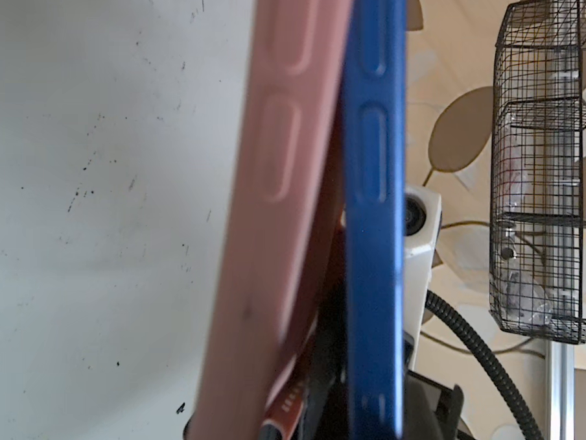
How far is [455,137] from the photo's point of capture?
61.7 centimetres

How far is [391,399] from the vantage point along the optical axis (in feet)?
0.22

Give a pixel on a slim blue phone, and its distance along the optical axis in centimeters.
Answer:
(373, 110), 5.2 centimeters

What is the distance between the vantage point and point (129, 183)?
359mm

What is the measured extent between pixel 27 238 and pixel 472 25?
612 mm

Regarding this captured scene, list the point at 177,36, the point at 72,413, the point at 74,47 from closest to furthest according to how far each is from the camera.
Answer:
1. the point at 74,47
2. the point at 72,413
3. the point at 177,36

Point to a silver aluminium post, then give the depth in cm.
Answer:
(561,413), 53.4 cm

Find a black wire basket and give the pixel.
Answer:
(548, 176)

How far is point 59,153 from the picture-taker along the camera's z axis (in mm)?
299

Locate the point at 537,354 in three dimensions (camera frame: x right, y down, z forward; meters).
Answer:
(0.336, 0.172, 0.566)

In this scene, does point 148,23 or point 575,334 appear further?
point 575,334

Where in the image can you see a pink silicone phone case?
(288, 110)

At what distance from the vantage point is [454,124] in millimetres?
618

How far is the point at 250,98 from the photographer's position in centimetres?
5.0

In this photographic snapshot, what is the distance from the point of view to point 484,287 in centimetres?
59.8

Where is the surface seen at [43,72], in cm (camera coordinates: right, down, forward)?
(-14.3, -8.3, 28.0)

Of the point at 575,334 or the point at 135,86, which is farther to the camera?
the point at 575,334

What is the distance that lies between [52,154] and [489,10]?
1.991 feet

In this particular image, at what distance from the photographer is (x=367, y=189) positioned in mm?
57

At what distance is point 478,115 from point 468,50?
0.325 feet

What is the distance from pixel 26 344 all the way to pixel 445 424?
244 millimetres
